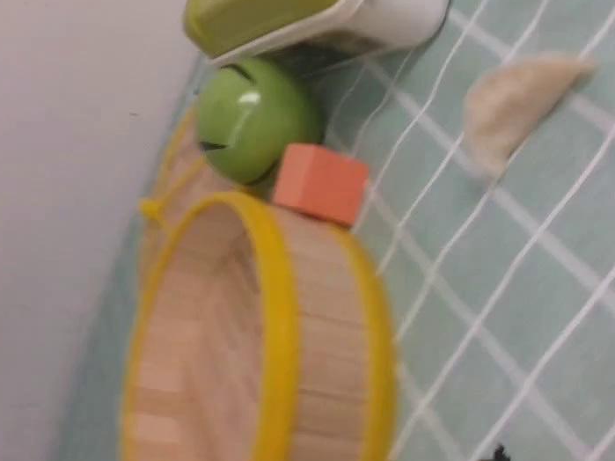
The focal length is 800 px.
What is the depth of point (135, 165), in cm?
81.3
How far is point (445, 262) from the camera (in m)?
0.355
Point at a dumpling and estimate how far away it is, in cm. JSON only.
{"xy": [520, 90], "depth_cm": 30.8}
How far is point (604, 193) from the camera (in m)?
0.283
